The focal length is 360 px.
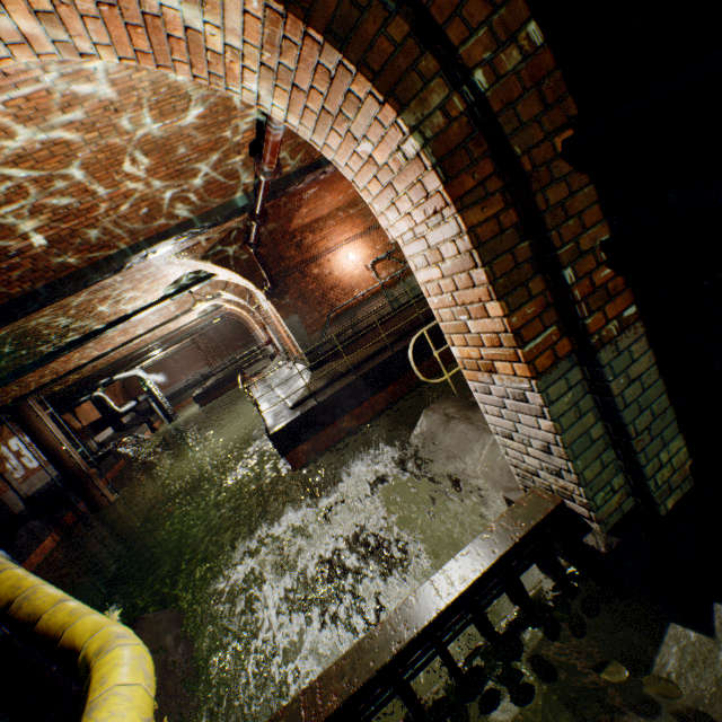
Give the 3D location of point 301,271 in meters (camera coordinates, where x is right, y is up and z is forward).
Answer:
(-1.86, 2.82, 11.34)

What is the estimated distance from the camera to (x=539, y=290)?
1.89 metres

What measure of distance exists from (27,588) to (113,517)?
15.6 m

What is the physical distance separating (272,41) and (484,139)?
1021mm

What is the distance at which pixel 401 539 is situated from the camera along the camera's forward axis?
392 centimetres

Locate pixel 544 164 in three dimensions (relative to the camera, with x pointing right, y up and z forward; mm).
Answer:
(844, 906, 1661)

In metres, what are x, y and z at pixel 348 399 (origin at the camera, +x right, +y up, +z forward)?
(-0.35, -1.04, 9.64)

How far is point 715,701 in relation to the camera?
1.65 meters

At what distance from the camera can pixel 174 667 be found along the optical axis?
11.2ft

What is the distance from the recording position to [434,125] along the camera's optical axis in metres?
1.61

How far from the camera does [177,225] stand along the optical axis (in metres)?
5.80

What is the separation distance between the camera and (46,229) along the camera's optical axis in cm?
441

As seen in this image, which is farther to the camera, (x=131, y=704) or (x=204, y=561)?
(x=204, y=561)

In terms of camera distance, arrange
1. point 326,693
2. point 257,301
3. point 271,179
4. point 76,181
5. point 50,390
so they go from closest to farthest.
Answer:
point 326,693 → point 76,181 → point 271,179 → point 257,301 → point 50,390

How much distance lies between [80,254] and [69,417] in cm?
2712

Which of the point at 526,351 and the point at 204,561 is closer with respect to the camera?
the point at 526,351

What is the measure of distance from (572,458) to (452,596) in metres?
1.05

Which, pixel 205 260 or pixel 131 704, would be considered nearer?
pixel 131 704

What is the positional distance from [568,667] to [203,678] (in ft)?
10.0

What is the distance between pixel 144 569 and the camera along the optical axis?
55.9 ft

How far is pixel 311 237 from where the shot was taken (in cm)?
1139

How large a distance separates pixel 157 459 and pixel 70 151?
31200 millimetres

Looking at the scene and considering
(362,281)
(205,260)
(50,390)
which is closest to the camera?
(205,260)
